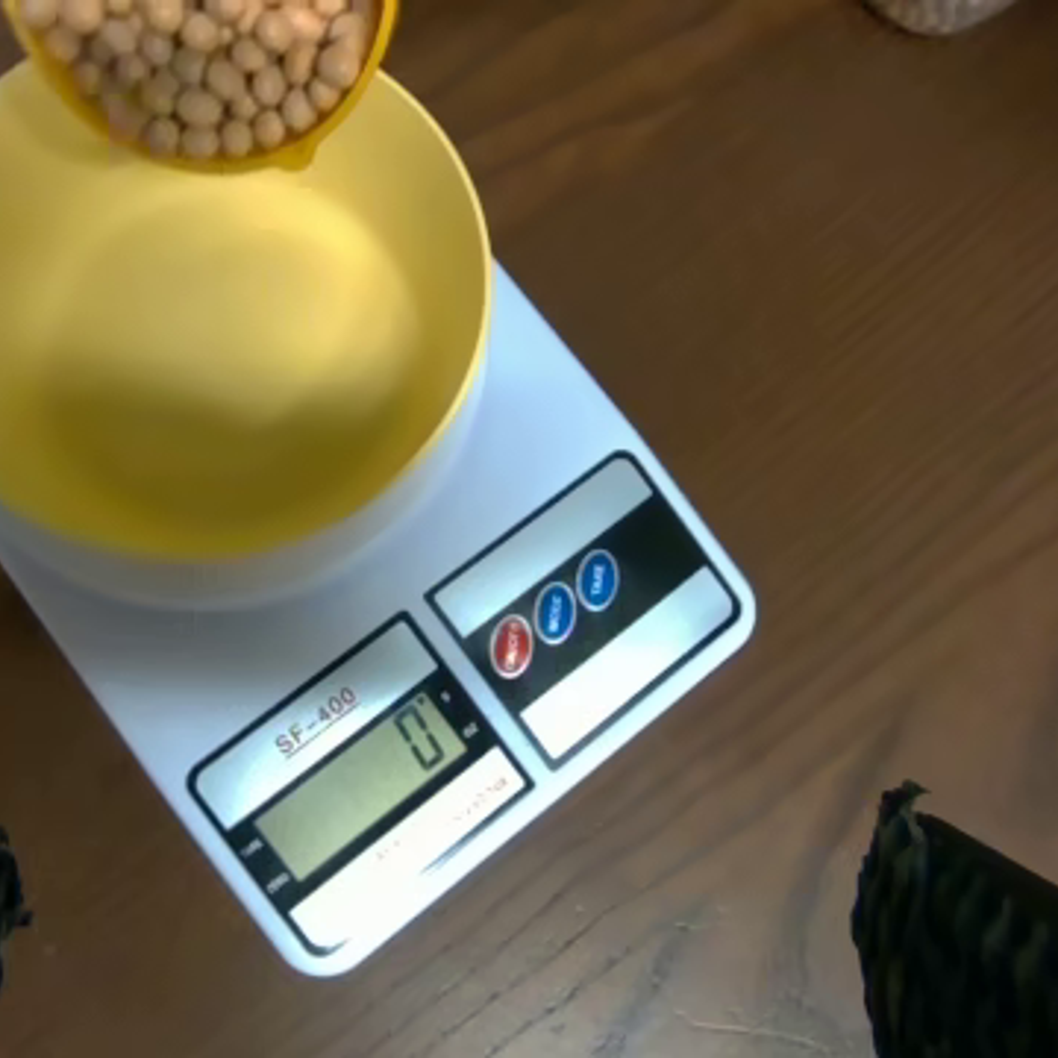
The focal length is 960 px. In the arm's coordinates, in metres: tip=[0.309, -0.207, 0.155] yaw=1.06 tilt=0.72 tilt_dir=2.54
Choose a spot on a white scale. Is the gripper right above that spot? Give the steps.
White scale: pixel (362, 721)
Going straight down, the gripper lands at: (393, 819)
Error right in the image ≈ -0.007 m
Error up in the image ≈ 0.023 m
Image right, in the arm's axes = (cos(yaw), sin(yaw)) = (cos(1.06), sin(1.06)) = (0.489, 0.872)
Image up, in the arm's axes = (-sin(yaw), cos(yaw)) = (-0.872, 0.489)
Move = error right * image right + error up * image up = -0.007 * (0.489, 0.872) + 0.023 * (-0.872, 0.489) = (-0.023, 0.005) m
Target = tip + move = (0.309, -0.207) + (-0.023, 0.005) = (0.286, -0.202) m
Length of the move = sqrt((-0.023)^2 + 0.005^2) = 0.024 m
Lined up (within 0.02 m)? 0.024 >= 0.02, so no
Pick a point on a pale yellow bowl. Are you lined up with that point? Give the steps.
Pale yellow bowl: pixel (192, 339)
Going straight down, the gripper lands at: (393, 819)
Error right in the image ≈ -0.052 m
Error up in the image ≈ 0.113 m
Image right, in the arm's axes = (cos(yaw), sin(yaw)) = (cos(1.06), sin(1.06)) = (0.489, 0.872)
Image up, in the arm's axes = (-sin(yaw), cos(yaw)) = (-0.872, 0.489)
Move = error right * image right + error up * image up = -0.052 * (0.489, 0.872) + 0.113 * (-0.872, 0.489) = (-0.124, 0.010) m
Target = tip + move = (0.309, -0.207) + (-0.124, 0.010) = (0.185, -0.197) m
Length of the move = sqrt((-0.124)^2 + 0.010^2) = 0.124 m
Lined up (within 0.02 m)? 0.124 >= 0.02, so no
